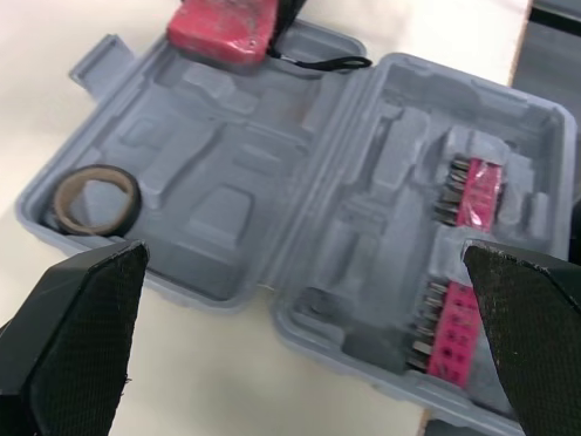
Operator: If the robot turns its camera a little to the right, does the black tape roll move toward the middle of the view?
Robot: no
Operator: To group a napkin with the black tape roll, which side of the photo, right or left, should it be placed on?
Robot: left
